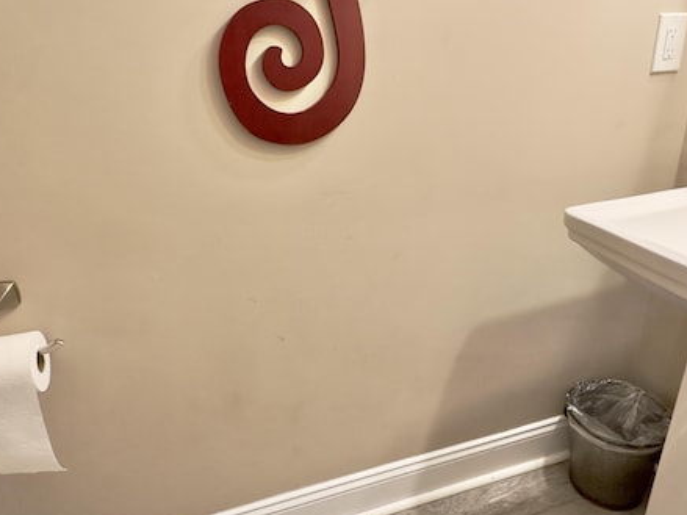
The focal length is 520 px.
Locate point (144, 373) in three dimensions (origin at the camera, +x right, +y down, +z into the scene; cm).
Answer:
(-39, 22, 104)

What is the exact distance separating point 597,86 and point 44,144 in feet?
3.60

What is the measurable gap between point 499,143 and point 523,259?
297 millimetres

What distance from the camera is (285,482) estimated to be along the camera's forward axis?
49.7 inches

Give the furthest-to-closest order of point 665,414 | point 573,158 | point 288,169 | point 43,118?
point 665,414
point 573,158
point 288,169
point 43,118

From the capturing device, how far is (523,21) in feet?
3.33

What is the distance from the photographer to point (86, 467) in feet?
3.55

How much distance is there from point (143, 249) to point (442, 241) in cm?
61

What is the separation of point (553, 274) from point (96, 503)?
114 cm

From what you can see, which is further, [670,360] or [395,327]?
[670,360]

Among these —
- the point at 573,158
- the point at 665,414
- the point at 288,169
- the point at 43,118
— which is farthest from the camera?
the point at 665,414

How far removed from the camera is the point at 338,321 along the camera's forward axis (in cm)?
114

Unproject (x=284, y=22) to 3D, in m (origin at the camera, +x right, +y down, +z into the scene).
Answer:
(-0.10, -0.40, 0.86)

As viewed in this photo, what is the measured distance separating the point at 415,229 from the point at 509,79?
0.37m

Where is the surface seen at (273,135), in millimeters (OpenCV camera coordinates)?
(-126, -220, 926)

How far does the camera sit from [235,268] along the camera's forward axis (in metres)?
1.02

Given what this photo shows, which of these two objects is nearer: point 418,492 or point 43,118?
point 43,118

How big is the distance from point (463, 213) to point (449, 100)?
250 mm

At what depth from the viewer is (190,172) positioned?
923 millimetres

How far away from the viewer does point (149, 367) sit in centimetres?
104

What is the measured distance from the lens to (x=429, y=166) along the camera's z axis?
42.0 inches

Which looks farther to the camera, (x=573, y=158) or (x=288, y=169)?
(x=573, y=158)

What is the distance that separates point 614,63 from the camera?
1112 millimetres
